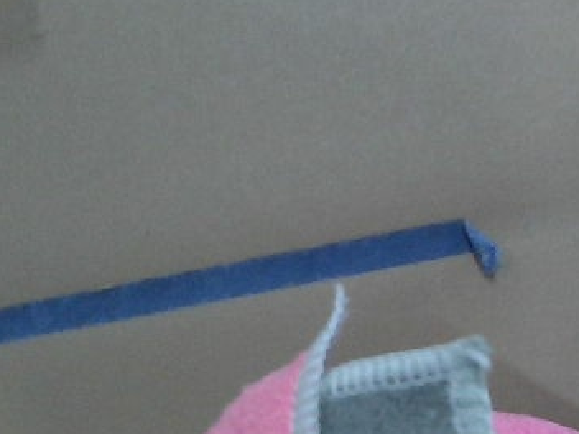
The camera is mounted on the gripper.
camera to pixel [86, 181] distance pls
(Unit: cm)

About 21.5 centimeters

What's the z-distance of pixel [344, 35] from the camera in cm?

About 21.0 centimeters

the camera and pixel [160, 229] more than 9 centimeters apart? Yes or no?

Yes

What's the camera depth reading for pixel [576, 143] in cm?

About 20.5 centimeters

